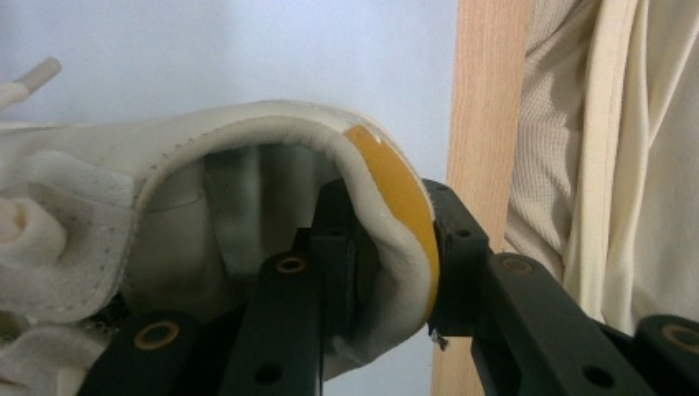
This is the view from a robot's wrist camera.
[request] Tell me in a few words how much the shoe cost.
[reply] Can't tell from the photo.
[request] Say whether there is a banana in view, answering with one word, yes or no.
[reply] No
[request] Is the point at pixel column 482, row 99 located more distant from the camera compared to the cream sneaker at pixel column 205, row 215?
[reply] Yes
[request] Tell me the distance between the camera and the surface at column 84, row 174. I need it in cm.
[reply] 6.4 cm or so.
[request] Need the camera-distance difference: the surface at column 444, row 353 minus the surface at column 492, row 258. I need it in cm.
[reply] It's 7.7 cm farther away.
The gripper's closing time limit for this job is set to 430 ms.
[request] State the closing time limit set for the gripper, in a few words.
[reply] 430 ms
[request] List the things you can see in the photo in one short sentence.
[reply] A white shoe with a yellow-orange heel patch, black gripper jaws, a pale blue-grey surface, a strip of wood and some cream fabric.
